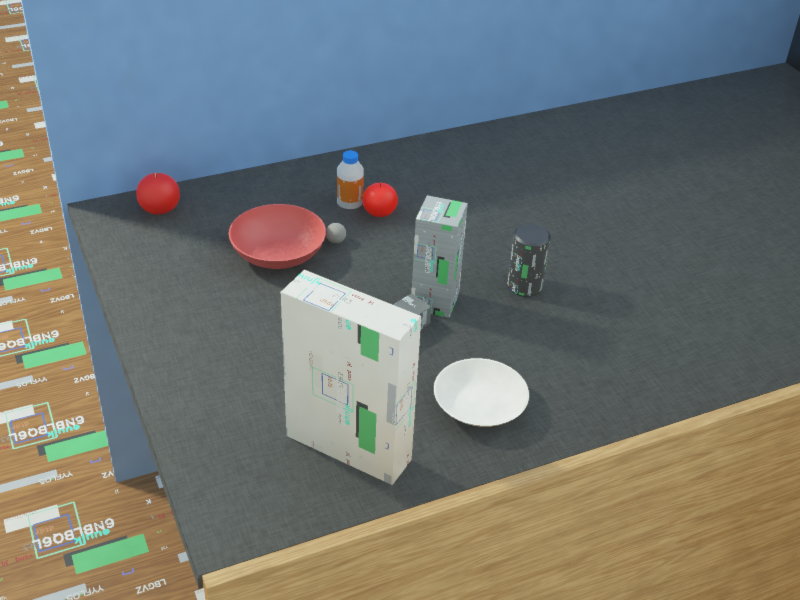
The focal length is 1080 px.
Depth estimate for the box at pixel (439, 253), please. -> 1.84 metres
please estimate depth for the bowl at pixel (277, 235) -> 2.09 metres
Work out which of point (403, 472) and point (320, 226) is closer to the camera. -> point (403, 472)
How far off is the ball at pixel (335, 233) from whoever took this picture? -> 2.06 metres
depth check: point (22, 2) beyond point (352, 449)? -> yes
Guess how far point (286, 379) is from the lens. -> 1.61 metres
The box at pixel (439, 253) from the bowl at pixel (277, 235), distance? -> 0.39 metres
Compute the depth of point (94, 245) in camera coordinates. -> 2.05 metres
